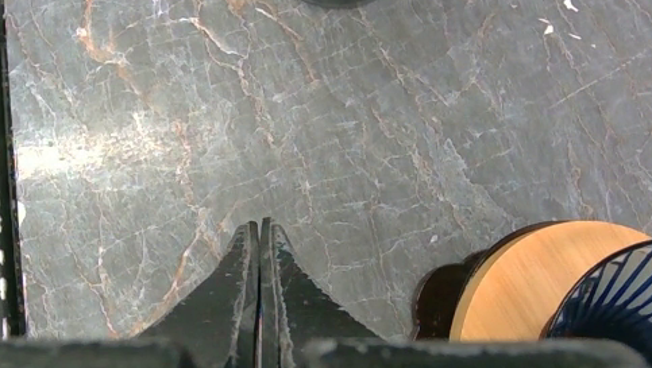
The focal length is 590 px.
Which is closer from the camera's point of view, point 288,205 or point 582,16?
point 288,205

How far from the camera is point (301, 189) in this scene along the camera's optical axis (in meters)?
0.329

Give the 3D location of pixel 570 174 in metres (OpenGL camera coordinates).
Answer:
(0.144, 0.006, -0.363)

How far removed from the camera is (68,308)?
29.2 cm

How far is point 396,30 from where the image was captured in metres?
0.362

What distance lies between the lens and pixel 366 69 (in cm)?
35.3

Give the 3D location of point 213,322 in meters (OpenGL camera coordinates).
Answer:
(-0.016, -0.020, -0.083)

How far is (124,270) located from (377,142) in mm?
159

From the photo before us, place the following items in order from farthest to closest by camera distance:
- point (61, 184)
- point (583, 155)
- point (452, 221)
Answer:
point (583, 155), point (452, 221), point (61, 184)

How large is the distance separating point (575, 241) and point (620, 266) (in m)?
0.050

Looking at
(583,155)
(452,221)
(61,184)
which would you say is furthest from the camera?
(583,155)

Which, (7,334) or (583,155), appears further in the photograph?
(583,155)

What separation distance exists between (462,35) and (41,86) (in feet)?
0.832

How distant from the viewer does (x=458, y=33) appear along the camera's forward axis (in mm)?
370

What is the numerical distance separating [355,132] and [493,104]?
3.47 inches

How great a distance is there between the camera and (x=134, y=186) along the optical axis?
0.312 meters

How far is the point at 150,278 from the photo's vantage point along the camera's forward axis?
0.303m

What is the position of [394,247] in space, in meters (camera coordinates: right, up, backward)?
(0.037, -0.035, -0.332)

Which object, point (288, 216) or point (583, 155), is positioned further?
point (583, 155)

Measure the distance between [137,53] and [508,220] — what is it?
236mm

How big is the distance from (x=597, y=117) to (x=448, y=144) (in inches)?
3.87

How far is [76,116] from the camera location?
0.314m

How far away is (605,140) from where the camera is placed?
37.2cm
